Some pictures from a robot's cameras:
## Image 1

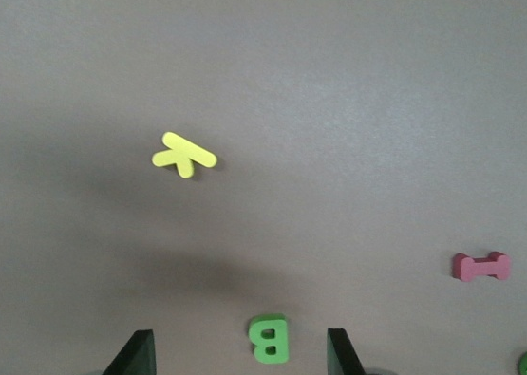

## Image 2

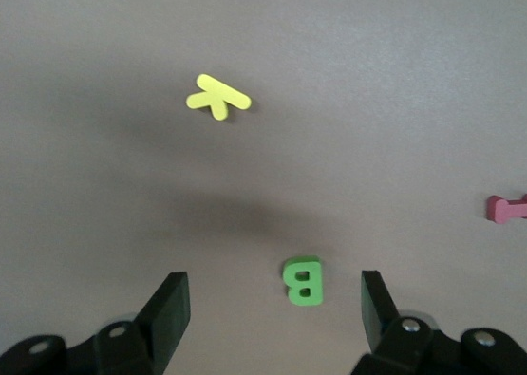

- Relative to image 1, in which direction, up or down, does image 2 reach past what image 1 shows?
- Down.
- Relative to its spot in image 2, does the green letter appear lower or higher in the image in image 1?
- Lower.
